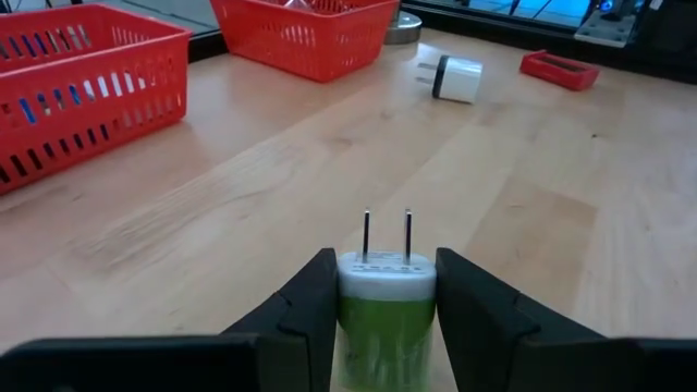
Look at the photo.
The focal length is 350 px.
**Checking: how far is pixel (465,98) from my camera right now?**
Roughly 27.9 cm from the viewpoint.

**Which is at a greater distance from the camera, the green plug adapter at (383,315) or pixel (194,65)?**
Pixel (194,65) sits farther back.

**What's farther from the viewpoint: pixel (454,244) or pixel (631,59)?**
Pixel (631,59), it's more distant.

